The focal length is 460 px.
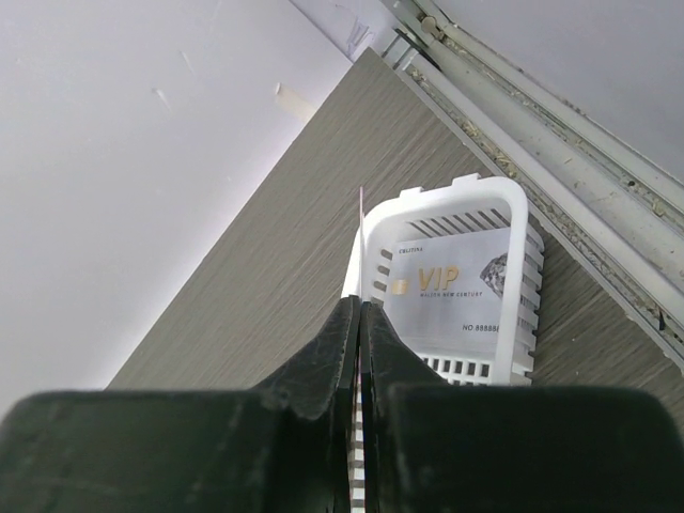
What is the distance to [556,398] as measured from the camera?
0.032 m

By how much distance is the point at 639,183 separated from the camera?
0.246 meters

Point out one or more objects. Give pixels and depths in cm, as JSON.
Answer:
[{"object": "VIP card", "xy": [448, 292], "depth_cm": 23.3}]

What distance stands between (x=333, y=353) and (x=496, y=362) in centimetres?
10.3

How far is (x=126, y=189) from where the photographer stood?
474 millimetres

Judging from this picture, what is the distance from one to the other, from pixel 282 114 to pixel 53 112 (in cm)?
19.8

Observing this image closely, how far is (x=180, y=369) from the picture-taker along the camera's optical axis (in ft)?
1.563

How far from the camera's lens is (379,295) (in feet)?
0.865

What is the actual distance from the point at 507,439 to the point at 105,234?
54.0 centimetres

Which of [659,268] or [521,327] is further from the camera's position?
[659,268]

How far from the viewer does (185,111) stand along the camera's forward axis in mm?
438

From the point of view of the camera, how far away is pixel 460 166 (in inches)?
11.22

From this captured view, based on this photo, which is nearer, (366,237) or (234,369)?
(366,237)

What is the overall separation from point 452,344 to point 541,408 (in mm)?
195

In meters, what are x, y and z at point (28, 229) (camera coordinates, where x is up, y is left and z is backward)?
(0.027, 0.313, -0.476)

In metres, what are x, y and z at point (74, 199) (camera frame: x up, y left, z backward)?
(0.056, 0.263, -0.467)

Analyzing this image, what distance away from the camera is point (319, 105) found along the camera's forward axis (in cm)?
46.4

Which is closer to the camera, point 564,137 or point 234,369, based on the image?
point 564,137
